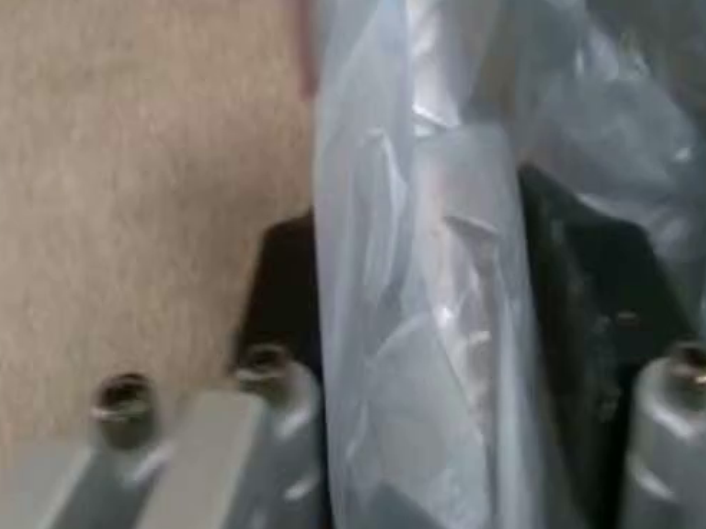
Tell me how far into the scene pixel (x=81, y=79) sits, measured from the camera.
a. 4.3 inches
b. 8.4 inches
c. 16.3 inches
c
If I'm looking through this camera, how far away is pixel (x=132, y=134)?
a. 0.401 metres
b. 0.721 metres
a
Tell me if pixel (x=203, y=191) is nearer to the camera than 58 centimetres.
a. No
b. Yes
b
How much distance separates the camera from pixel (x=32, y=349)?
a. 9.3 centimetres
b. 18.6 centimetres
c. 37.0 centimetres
c
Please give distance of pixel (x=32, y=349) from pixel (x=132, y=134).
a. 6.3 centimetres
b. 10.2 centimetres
b
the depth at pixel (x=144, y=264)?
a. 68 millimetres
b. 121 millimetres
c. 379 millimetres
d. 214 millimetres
c
